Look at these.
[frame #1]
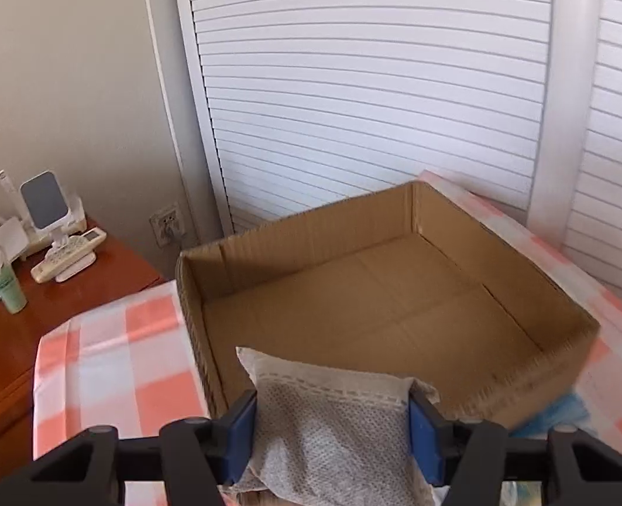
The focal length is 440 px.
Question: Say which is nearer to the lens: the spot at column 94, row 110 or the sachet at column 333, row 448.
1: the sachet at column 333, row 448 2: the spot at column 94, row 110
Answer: 1

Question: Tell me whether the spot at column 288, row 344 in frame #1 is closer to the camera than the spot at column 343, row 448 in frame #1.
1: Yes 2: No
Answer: 2

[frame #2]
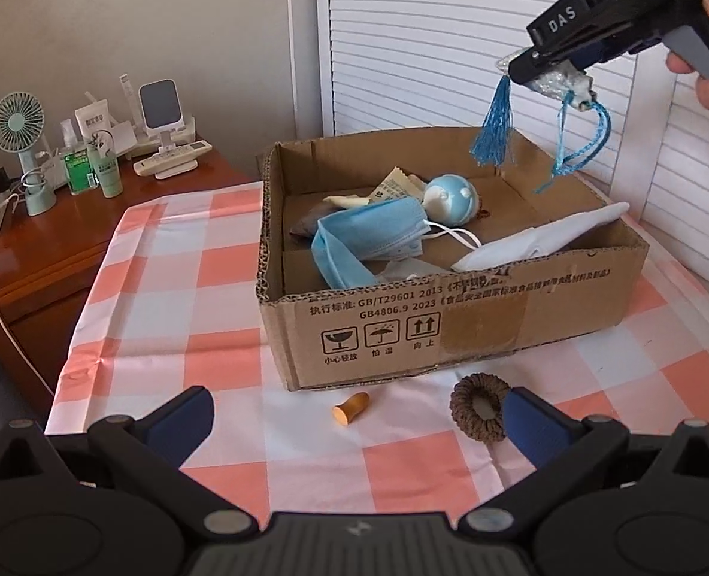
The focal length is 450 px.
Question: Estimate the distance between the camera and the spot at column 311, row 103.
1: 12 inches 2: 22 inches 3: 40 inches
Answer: 3

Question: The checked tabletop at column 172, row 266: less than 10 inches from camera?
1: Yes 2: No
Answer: 2

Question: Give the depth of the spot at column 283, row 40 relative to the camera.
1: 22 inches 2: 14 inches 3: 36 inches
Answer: 3

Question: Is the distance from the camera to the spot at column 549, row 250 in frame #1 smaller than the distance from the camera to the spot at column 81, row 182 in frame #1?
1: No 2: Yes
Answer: 2

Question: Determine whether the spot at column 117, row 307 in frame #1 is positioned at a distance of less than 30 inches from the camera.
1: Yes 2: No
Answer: 1

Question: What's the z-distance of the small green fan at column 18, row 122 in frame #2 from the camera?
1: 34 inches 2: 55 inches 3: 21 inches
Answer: 3

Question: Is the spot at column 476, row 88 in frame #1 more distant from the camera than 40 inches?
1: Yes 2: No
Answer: 2

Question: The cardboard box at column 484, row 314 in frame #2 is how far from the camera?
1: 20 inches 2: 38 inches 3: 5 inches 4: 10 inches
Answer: 4

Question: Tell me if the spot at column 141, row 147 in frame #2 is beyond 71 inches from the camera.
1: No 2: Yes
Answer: 1

